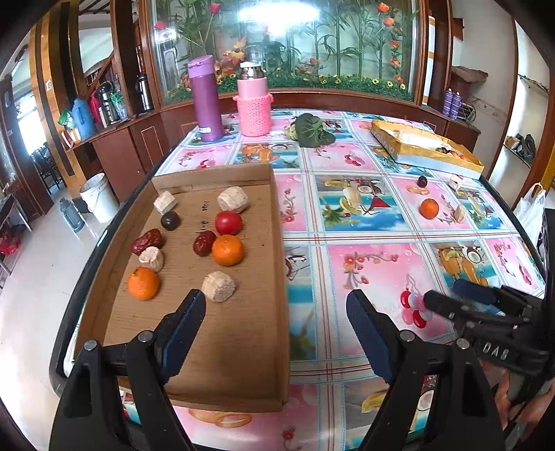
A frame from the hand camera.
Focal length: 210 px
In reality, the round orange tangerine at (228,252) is 3 centimetres wide.
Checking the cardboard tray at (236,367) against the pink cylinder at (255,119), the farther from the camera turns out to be the pink cylinder.
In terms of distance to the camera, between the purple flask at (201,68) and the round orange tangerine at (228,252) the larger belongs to the purple flask.
